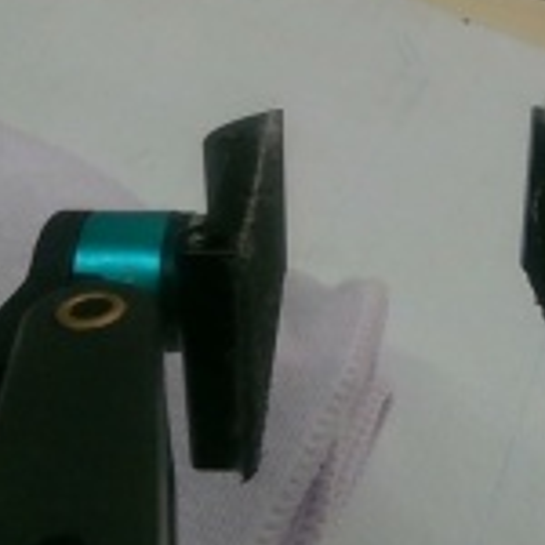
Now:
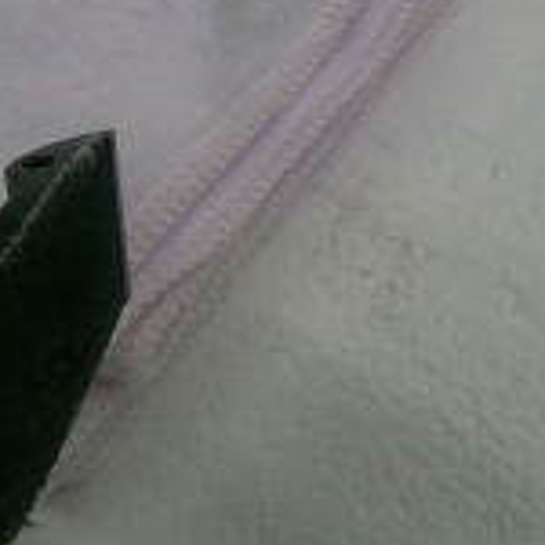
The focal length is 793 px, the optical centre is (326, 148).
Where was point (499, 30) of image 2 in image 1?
[402, 532]
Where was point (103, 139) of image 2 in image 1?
on the gripper
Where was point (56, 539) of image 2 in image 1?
out of view
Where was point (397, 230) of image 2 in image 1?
out of view
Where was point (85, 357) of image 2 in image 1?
on the gripper
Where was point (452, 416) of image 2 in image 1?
out of view
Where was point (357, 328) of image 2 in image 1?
out of view
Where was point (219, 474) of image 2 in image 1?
out of view
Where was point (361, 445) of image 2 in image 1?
out of view
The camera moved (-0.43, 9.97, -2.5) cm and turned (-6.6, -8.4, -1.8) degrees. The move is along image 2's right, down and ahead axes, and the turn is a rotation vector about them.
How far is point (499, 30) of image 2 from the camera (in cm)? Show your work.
In image 1: (402, 532)
Lens distortion: small
Corrected for the turn = (402, 532) rotated by (6.6, 8.4, 1.8) degrees = (505, 436)
Disparity in y = 436 - 30 = 406 px
Pixels from centre = 436 - 148 = 288 px
Depth = (focal length * move down - pixels from centre * move ahead) / disparity = (793 * 9.97 - 288 * (-2.5)) / 406 = (7906.21 - (-720)) / 406 = 8626.21 / 406 = 21.2 cm
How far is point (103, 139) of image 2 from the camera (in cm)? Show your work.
In image 1: it moves with the camera, so can't triangulate
Depth by eye ≈ 8.8 cm
